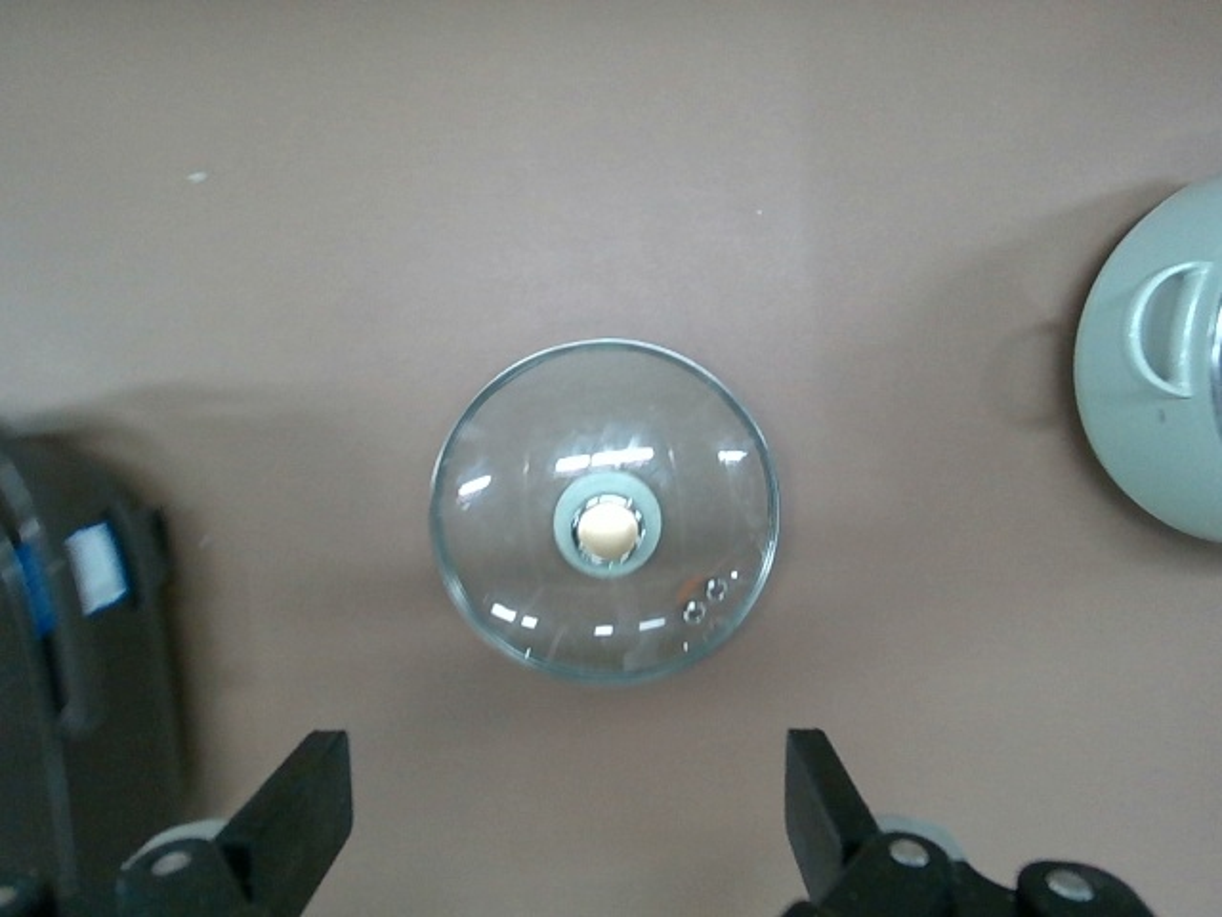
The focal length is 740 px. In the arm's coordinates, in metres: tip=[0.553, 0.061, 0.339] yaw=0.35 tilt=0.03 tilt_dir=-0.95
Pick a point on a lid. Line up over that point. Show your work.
Lid: at (604, 520)
Spot straight below the gripper: (597, 512)
Offset right in the picture ≈ 0.005 m
Offset up in the picture ≈ -0.005 m
Picture right, in the arm's axes = (cos(yaw), sin(yaw)) = (cos(0.35), sin(0.35)) = (0.939, 0.343)
Picture up, in the arm's axes = (-sin(yaw), cos(yaw)) = (-0.343, 0.939)
Move = offset right × picture right + offset up × picture up = 0.005 × (0.939, 0.343) + (-0.005) × (-0.343, 0.939) = (0.006, -0.003) m
Goal = tip + move = (0.553, 0.061) + (0.006, -0.003) = (0.559, 0.058) m
Length of the move = √(0.006² + (-0.003)²) = 0.007 m
Lined up already (within 0.02 m)? 0.007 < 0.02, so yes
